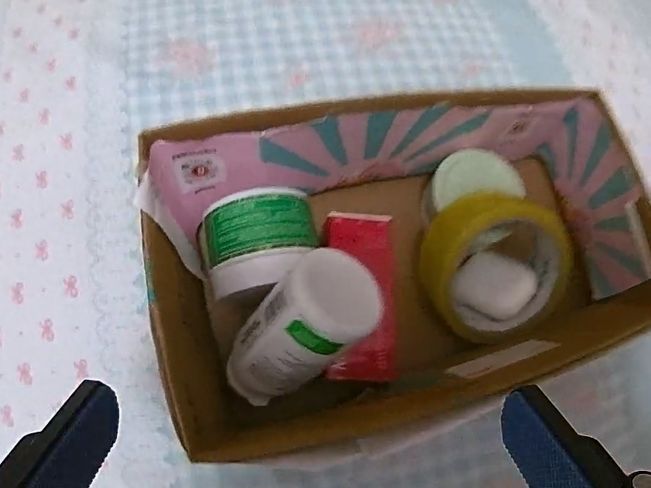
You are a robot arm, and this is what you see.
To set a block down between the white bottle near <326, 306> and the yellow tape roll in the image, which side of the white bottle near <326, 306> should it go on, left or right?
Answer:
right
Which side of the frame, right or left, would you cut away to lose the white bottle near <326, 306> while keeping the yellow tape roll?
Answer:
left
